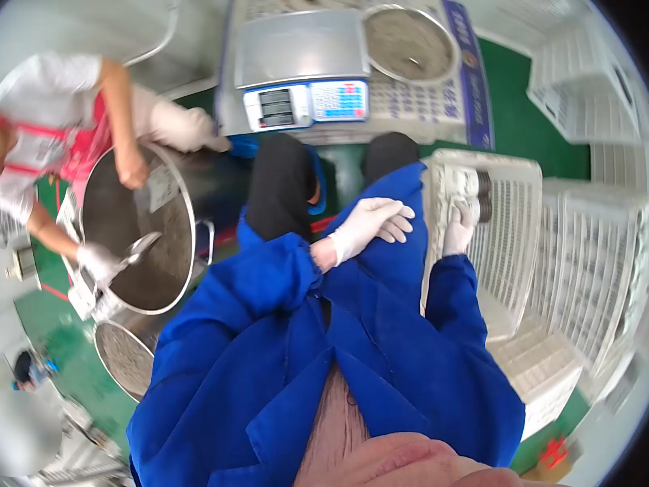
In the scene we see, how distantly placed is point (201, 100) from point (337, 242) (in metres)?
0.814

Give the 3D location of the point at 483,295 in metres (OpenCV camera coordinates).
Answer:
(0.749, 0.235, 0.976)

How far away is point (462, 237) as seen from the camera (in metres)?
0.488

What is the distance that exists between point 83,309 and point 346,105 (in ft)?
4.100

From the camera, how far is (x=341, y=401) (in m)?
0.218

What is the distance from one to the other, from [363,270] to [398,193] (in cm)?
15.4

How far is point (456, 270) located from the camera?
0.467 m

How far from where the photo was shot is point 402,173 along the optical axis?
0.448 m

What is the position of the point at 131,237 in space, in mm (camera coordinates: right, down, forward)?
(-728, -28, 736)

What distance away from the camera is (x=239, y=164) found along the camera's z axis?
0.794 meters

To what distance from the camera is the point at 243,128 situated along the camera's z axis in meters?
0.559

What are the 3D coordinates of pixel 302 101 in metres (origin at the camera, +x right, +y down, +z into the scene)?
(-0.045, -0.326, 0.504)

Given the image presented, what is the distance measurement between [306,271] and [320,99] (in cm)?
39.3

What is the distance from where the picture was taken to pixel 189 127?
510mm

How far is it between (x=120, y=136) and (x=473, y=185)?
3.917ft

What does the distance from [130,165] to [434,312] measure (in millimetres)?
767

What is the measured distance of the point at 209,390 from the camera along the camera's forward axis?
0.192 meters

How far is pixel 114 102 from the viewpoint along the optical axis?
0.349 m
